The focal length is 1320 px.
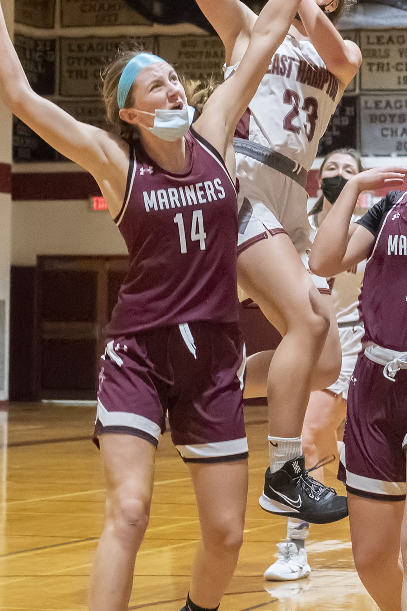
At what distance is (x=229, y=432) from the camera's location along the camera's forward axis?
11.6 ft

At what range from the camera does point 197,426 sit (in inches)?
138

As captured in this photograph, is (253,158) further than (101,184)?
Yes

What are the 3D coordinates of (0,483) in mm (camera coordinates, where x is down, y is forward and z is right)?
(1210, 9045, -1379)

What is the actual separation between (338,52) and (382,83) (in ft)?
43.2

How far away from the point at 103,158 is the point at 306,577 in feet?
8.88

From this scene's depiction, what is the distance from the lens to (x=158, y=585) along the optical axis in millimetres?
5476

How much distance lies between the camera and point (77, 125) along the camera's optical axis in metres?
3.56

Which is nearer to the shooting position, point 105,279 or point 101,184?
point 101,184

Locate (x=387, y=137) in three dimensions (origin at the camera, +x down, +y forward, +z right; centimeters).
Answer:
(-223, 1739, 245)

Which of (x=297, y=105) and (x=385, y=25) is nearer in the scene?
(x=297, y=105)

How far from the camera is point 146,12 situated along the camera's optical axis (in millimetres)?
17791

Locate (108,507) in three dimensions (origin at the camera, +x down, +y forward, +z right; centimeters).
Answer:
(52, 344, -25)

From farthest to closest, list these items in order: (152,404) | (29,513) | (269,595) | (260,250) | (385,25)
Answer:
(385,25) > (29,513) > (269,595) > (260,250) > (152,404)

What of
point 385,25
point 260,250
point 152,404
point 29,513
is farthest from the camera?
point 385,25

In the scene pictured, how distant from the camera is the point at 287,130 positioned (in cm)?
468

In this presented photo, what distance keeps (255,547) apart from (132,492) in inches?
128

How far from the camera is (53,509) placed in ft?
25.8

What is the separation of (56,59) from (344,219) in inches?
605

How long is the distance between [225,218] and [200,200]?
90mm

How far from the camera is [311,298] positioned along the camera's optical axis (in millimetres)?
4422

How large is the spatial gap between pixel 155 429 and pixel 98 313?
15193 millimetres

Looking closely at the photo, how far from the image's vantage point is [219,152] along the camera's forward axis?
12.2ft
